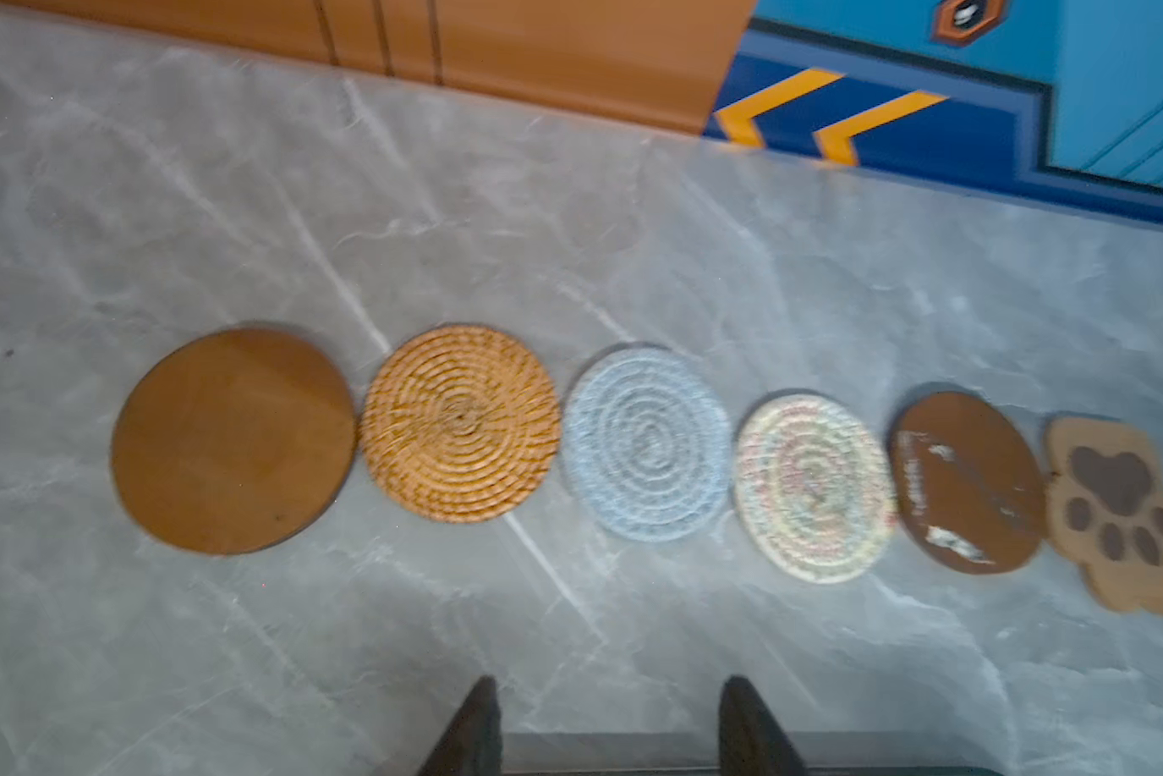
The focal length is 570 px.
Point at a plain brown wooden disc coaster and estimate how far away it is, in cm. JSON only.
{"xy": [234, 429], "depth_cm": 28.8}
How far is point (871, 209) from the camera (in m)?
0.438
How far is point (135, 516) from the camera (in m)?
0.267
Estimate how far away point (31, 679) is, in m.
0.249
